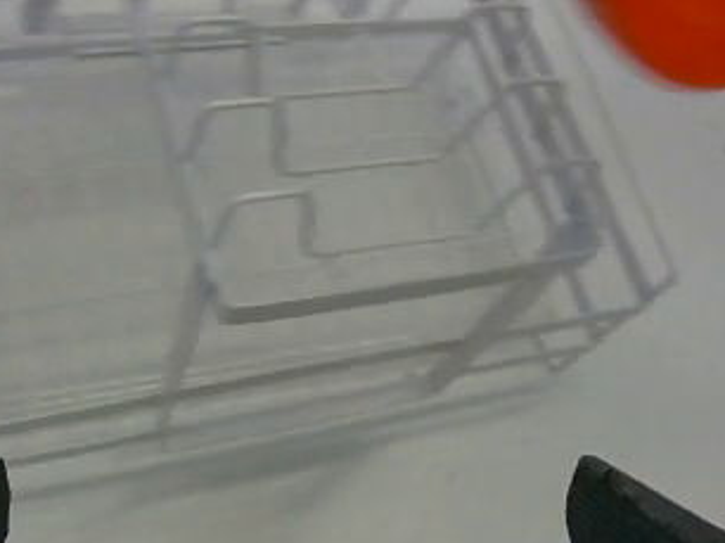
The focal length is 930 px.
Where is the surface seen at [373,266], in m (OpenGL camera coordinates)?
(0.007, 0.002, -0.624)

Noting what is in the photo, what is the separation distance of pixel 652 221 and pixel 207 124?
1.123ft

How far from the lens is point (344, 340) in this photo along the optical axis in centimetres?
58.9

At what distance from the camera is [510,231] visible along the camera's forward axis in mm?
675

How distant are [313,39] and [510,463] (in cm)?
34.7

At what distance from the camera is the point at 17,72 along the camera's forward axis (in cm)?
62.2

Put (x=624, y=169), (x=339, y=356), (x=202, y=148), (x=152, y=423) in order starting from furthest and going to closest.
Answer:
(x=624, y=169) > (x=202, y=148) > (x=339, y=356) > (x=152, y=423)

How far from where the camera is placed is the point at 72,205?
0.583 metres

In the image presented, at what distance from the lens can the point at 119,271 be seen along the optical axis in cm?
56.9

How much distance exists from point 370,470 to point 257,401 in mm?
80

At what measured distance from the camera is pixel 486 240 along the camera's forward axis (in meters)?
0.662

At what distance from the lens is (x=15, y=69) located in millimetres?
622

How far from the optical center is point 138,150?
618mm

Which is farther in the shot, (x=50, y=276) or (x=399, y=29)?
(x=399, y=29)

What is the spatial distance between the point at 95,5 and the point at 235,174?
15.5cm

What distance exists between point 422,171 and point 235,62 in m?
0.156

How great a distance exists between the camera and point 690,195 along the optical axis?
74.8 centimetres

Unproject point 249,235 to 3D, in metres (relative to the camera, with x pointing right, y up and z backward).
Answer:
(-0.074, 0.022, -0.609)

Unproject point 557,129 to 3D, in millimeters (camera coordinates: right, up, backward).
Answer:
(151, 109, -737)

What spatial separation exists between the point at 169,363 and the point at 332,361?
3.99 inches

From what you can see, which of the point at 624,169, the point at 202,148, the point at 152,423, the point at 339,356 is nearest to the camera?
the point at 152,423

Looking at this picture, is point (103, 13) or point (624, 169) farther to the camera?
point (624, 169)

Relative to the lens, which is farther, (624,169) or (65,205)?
(624,169)
